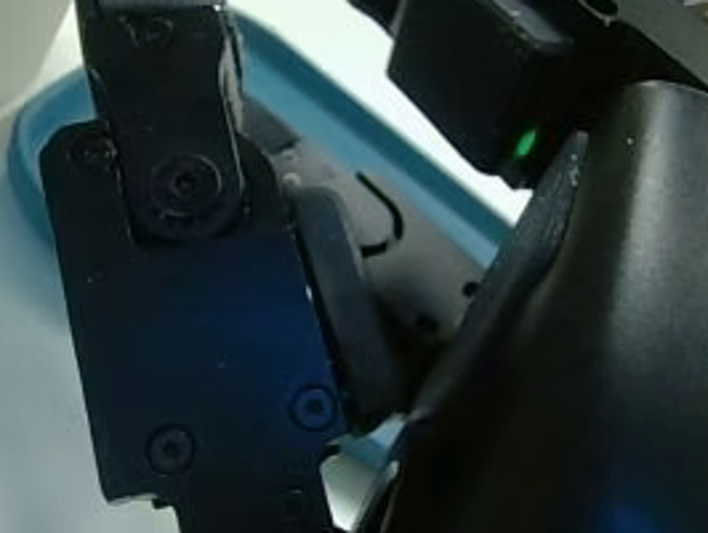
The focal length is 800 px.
Between the surface at [469, 33] and the surface at [477, 209], which is nearer the lens?
Answer:
the surface at [469, 33]
How much more distant than the surface at [115, 70] is the surface at [6, 491]?
Answer:
0.06 m
From where this photo was taken, how far away is the surface at [115, 243]?
Answer:
0.08 m
Estimate depth: the surface at [251, 315].
Answer:
0.08 m
Checking: how far is the surface at [360, 382] from my camera right now?
Answer:
0.08 m
How far off is the surface at [115, 243] from the surface at [360, 382]?
Answer:
0.03 m
